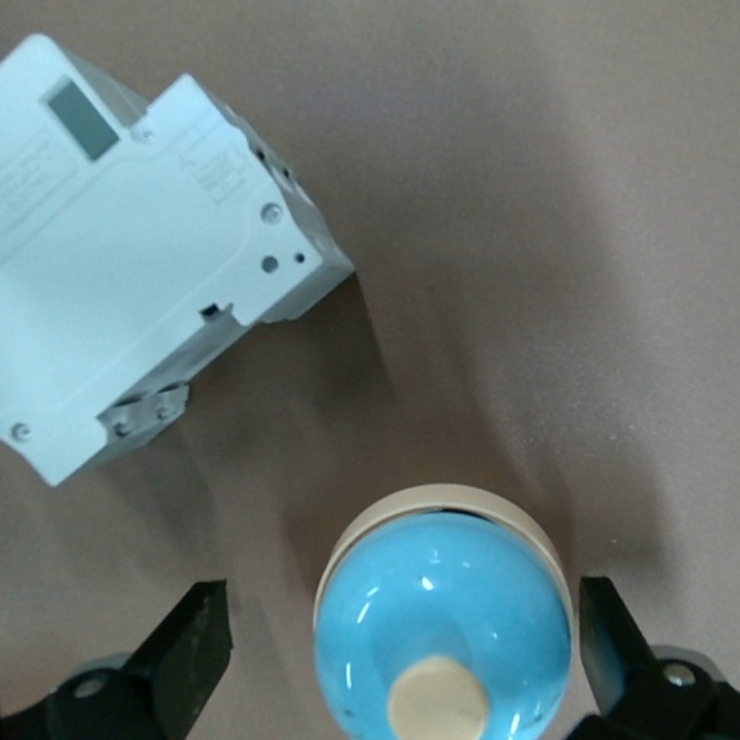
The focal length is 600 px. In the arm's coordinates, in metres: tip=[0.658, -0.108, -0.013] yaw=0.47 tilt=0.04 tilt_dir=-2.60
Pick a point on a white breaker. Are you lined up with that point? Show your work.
White breaker: pixel (125, 230)
Going straight down, the gripper lands at: (403, 589)
Error right in the picture: about -0.047 m
Error up in the picture: about 0.092 m
Picture right, in the arm's axes = (cos(yaw), sin(yaw)) = (cos(0.47), sin(0.47)) = (0.892, 0.453)
Picture up, in the arm's axes = (-sin(yaw), cos(yaw)) = (-0.453, 0.892)
Move = error right * picture right + error up * picture up = -0.047 * (0.892, 0.453) + 0.092 * (-0.453, 0.892) = (-0.084, 0.061) m
Target = tip + move = (0.658, -0.108) + (-0.084, 0.061) = (0.574, -0.047) m
Length of the move = sqrt((-0.084)^2 + 0.061^2) = 0.104 m
Lined up (within 0.02 m)? 0.104 >= 0.02, so no
